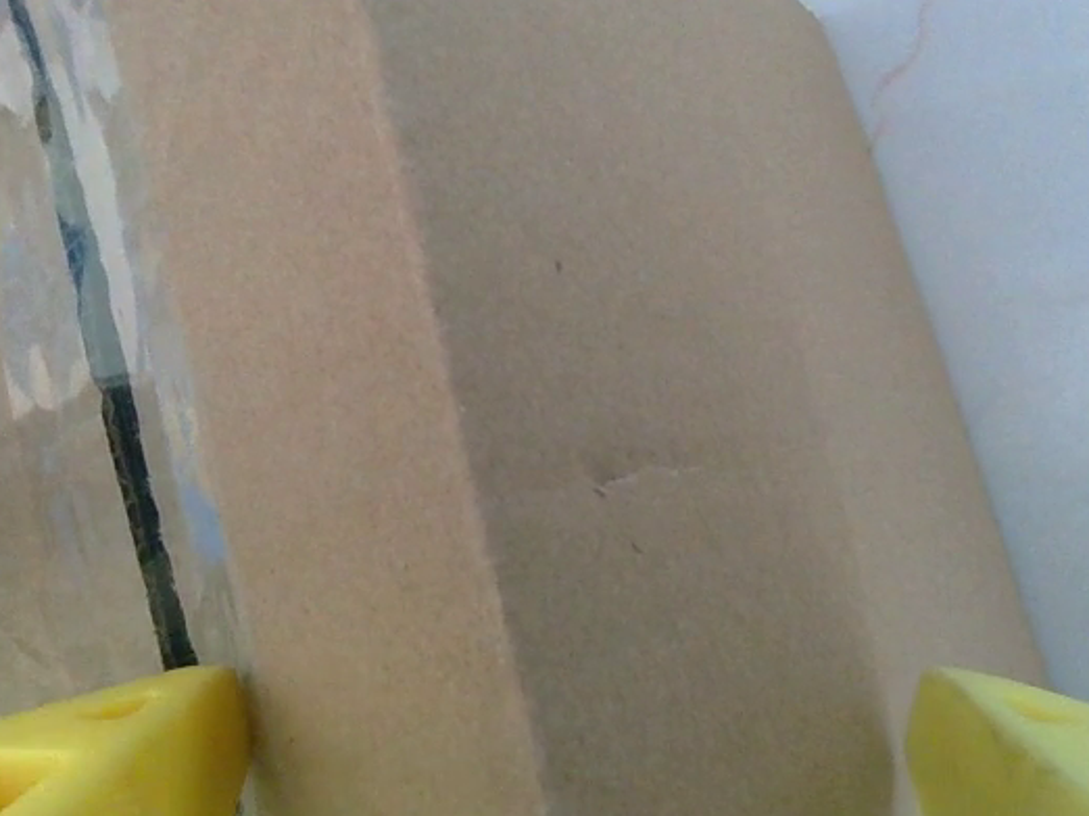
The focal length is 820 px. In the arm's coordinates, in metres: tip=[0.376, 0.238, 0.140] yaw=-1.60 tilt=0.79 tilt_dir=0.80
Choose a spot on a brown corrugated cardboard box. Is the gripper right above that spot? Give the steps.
Brown corrugated cardboard box: at (608, 524)
Going straight down, the gripper lands at: (577, 712)
Offset right in the image ~ 0.016 m
Offset up in the image ~ 0.023 m
Image right, in the arm's axes = (cos(yaw), sin(yaw)) = (cos(-1.60), sin(-1.60)) = (-0.029, -1.000)
Image up, in the arm's axes = (-sin(yaw), cos(yaw)) = (1.000, -0.029)
Move = offset right * image right + offset up * image up = 0.016 * (-0.029, -1.000) + 0.023 * (1.000, -0.029) = (0.023, -0.017) m
New position = tip + move = (0.376, 0.238) + (0.023, -0.017) = (0.399, 0.221) m
Distance to move = sqrt(0.023**2 + (-0.017)**2) = 0.029 m
Lined up (within 0.02 m)? 0.029 >= 0.02, so no
